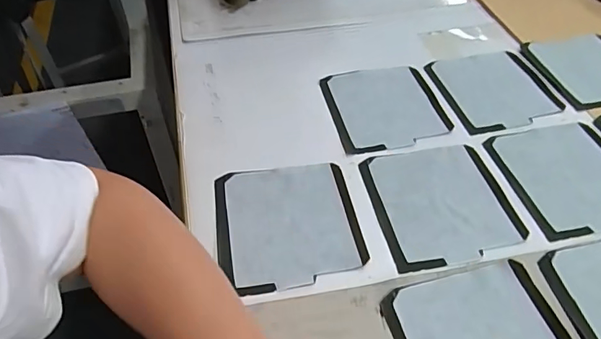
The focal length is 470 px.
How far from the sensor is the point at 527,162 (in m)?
0.484

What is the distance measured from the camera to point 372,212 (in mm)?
433

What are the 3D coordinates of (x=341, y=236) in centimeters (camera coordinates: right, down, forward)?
(3.6, 6.0, 41.6)

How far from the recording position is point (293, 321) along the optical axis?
0.366m

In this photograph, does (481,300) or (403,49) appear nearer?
(481,300)

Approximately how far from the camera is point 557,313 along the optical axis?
0.371 metres

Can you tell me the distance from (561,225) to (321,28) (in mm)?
394

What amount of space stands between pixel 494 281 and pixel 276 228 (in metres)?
0.189

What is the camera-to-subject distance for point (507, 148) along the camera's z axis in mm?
500

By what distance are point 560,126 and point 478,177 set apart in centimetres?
13.3

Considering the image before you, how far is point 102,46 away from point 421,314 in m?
1.407

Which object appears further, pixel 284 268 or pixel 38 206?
pixel 284 268

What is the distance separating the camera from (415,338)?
1.163 ft

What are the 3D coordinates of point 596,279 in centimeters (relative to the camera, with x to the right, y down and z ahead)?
(24.4, 9.0, 38.6)

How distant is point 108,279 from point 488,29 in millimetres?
578

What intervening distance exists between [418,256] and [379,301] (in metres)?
0.058

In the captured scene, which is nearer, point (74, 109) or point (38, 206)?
point (38, 206)

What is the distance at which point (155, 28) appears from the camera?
0.891 metres

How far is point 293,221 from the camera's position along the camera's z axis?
16.93 inches

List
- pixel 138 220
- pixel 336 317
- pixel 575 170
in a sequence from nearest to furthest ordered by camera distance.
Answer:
pixel 138 220, pixel 336 317, pixel 575 170

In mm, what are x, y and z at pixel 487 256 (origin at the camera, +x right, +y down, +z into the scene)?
(161, 75, 405)

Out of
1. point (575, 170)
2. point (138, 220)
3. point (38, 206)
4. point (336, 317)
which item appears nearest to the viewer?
point (38, 206)

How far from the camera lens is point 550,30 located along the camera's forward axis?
722 mm
